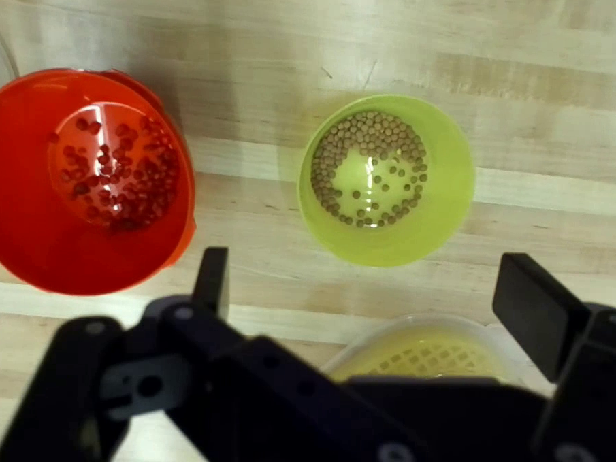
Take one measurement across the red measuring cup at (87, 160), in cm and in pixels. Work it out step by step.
True size: about 14.1 cm
Edge pixels: (30, 283), (127, 76)
Size in the image = sqrt((127 - 30)^2 + (283 - 76)^2) = 229 px
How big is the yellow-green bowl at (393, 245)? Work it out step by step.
True size: about 11.9 cm
Edge pixels: (301, 168), (473, 193)
Size in the image = sqrt((473 - 301)^2 + (193 - 168)^2) = 174 px
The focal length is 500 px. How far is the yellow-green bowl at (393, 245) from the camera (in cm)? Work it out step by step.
Distance from the camera = focal length * true size / size in the image = 500 * 11.9 / 174 = 34.2 cm
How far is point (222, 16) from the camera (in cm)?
34.5
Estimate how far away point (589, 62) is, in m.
0.360
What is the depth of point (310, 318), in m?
0.410
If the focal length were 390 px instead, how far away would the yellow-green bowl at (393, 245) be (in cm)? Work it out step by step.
Distance from the camera = focal length * true size / size in the image = 390 * 11.9 / 174 = 26.7 cm
